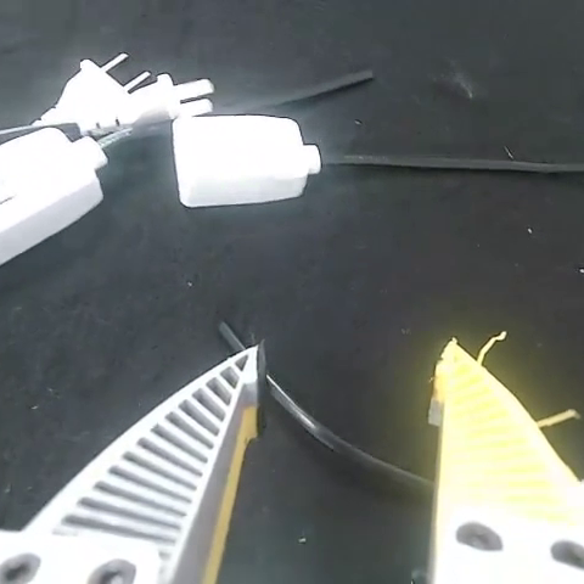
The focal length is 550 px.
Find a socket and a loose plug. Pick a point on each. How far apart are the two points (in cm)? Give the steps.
Socket: at (242, 158), depth: about 21.8 cm
Loose plug: at (123, 94), depth: about 22.7 cm
Difference in the image plane: about 5.7 cm
Depth difference = 22.7 - 21.8 = 0.9 cm
Distance = sqrt(difference in the image plane^2 + depth difference^2) = sqrt(5.7^2 + 0.9^2) = 5.8 cm
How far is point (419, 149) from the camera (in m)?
0.261
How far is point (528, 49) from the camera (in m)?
0.307
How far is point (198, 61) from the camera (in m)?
0.263
